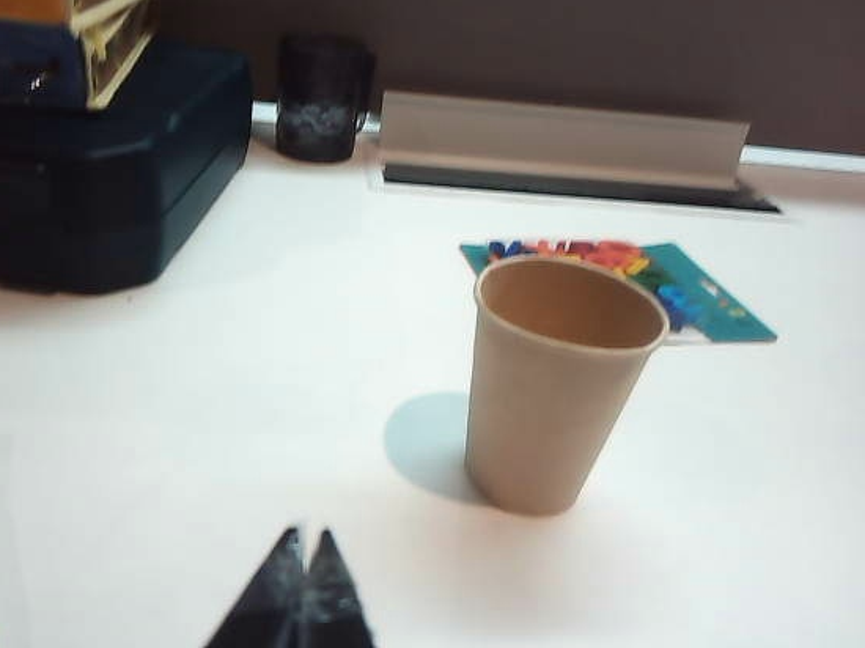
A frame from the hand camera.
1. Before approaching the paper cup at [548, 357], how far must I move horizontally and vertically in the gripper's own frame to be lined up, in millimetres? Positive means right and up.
[71, -75]
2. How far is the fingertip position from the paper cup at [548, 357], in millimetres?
181
